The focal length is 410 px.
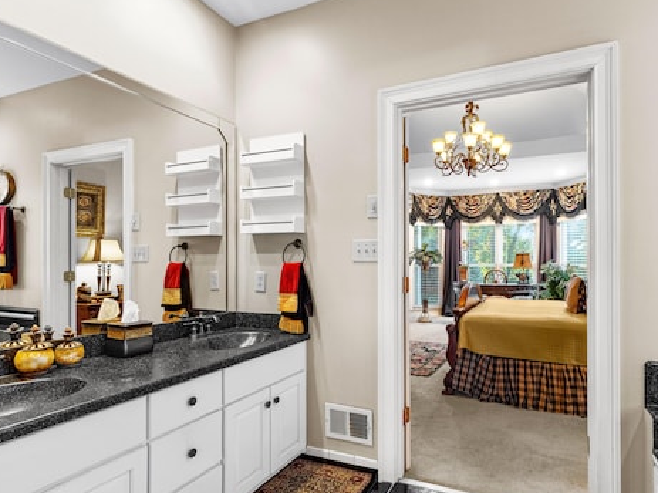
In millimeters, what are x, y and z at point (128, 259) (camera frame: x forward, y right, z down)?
(2197, -1011, 70)

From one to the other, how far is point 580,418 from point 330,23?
3246mm

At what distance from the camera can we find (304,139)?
2481 millimetres

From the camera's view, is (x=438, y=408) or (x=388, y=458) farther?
(x=438, y=408)

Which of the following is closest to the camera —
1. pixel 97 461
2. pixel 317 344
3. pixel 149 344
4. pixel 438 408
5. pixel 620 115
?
pixel 97 461

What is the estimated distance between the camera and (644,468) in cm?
158

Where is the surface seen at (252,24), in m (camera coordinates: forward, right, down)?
(2.72, -0.47, -1.40)

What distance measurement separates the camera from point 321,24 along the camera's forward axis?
8.05 ft

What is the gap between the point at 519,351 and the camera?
10.6 ft

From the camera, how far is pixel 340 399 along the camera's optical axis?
2341 millimetres

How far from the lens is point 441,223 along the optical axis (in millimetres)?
8519

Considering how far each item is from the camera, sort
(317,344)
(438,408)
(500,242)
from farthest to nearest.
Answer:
(500,242) > (438,408) > (317,344)

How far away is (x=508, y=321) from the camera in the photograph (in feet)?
10.9

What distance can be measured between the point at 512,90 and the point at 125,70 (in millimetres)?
1893

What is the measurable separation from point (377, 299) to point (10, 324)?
1.59 metres

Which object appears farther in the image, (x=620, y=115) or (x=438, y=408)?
(x=438, y=408)

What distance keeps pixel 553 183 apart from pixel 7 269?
25.6ft

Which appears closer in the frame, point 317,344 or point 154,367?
point 154,367

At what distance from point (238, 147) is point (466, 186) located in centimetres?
614

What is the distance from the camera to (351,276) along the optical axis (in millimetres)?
2320

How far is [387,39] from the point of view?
2.25 metres

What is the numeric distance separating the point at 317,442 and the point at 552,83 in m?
2.29

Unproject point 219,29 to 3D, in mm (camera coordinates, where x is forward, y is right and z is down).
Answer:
(2679, -664, -1346)
